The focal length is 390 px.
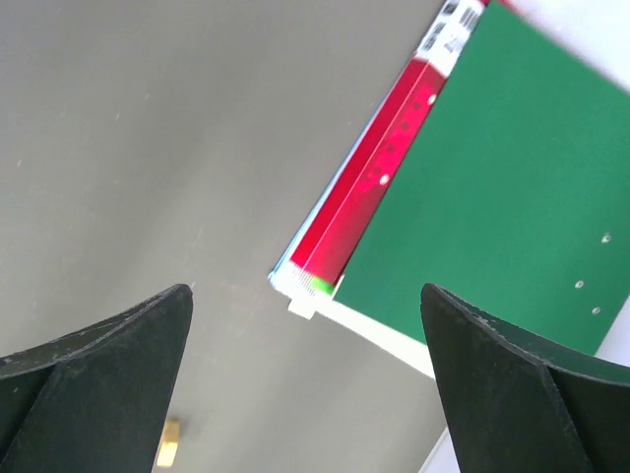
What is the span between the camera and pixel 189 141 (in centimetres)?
32.3

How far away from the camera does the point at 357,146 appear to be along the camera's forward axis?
1.184 feet

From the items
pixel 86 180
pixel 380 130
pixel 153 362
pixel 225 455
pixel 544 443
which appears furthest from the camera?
pixel 225 455

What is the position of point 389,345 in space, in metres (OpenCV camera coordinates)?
(0.080, 0.113, 0.413)

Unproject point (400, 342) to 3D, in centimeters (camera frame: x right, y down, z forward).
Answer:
(9.2, 11.1, 41.5)

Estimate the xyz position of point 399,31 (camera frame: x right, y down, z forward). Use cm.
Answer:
(7.7, -19.1, 35.1)

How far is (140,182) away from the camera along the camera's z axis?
319 millimetres

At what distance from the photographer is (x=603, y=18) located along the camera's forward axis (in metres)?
0.336

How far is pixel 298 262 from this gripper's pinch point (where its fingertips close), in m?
0.212

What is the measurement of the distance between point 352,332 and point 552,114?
291 millimetres

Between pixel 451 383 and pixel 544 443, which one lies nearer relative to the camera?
pixel 544 443

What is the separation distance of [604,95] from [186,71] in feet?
1.291

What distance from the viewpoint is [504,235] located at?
0.378m

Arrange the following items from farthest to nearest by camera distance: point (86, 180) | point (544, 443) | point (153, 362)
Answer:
point (86, 180), point (153, 362), point (544, 443)

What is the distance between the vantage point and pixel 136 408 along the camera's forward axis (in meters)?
0.102

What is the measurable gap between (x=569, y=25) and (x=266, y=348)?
42.3cm

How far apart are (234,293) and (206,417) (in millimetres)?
130

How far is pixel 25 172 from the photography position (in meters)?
0.295

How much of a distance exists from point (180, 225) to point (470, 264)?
27.5cm

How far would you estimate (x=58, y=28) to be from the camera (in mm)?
282

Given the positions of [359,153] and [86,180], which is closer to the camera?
[86,180]

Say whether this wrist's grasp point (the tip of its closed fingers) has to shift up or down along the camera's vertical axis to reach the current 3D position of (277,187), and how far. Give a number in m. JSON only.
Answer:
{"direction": "up", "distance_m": 0.067}

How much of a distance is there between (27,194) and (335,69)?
0.273 m

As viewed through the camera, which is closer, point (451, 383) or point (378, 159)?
point (451, 383)

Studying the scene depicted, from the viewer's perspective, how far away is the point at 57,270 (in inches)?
12.41

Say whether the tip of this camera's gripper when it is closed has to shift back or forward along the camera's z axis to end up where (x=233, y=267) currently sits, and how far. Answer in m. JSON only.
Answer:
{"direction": "forward", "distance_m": 0.206}

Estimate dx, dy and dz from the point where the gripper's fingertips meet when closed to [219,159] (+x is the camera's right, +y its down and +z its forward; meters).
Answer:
(-0.079, -0.090, 0.184)
